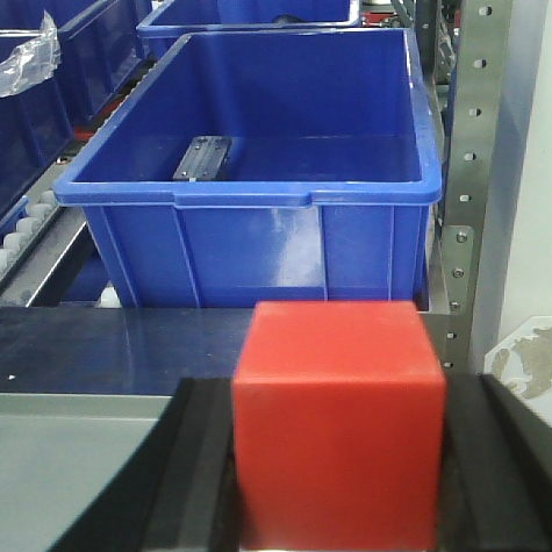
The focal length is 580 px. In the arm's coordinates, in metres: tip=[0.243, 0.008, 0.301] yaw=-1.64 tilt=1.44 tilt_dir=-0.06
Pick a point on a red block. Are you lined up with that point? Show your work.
Red block: at (337, 424)
Going straight down, the gripper lands at: (334, 404)
Offset right in the image: about 0.001 m
Offset up in the image: about -0.026 m
Image right, in the arm's axes = (cos(yaw), sin(yaw)) = (cos(-1.64), sin(-1.64)) = (-0.069, -0.998)
Image up, in the arm's axes = (-sin(yaw), cos(yaw)) = (0.998, -0.069)
Move = offset right * image right + offset up * image up = 0.001 * (-0.069, -0.998) + (-0.026) * (0.998, -0.069) = (-0.026, 0.001) m
Target = tip + move = (0.243, 0.008) + (-0.026, 0.001) = (0.217, 0.009) m
Length of the move = sqrt((-0.026)^2 + 0.001^2) = 0.026 m
Lined up (within 0.02 m)? 0.026 >= 0.02, so no
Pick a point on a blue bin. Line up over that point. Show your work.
Blue bin: at (266, 222)
Going straight down, the gripper lands at: (334, 404)
Offset right in the image: about -0.065 m
Offset up in the image: about 0.375 m
Image right, in the arm's axes = (cos(yaw), sin(yaw)) = (cos(-1.64), sin(-1.64)) = (-0.069, -0.998)
Image up, in the arm's axes = (-sin(yaw), cos(yaw)) = (0.998, -0.069)
Move = offset right * image right + offset up * image up = -0.065 * (-0.069, -0.998) + 0.375 * (0.998, -0.069) = (0.379, 0.039) m
Target = tip + move = (0.243, 0.008) + (0.379, 0.039) = (0.622, 0.047) m
Length of the move = sqrt(0.379^2 + 0.039^2) = 0.381 m
Lined up to begin with (within 0.02 m)? 0.381 >= 0.02, so no
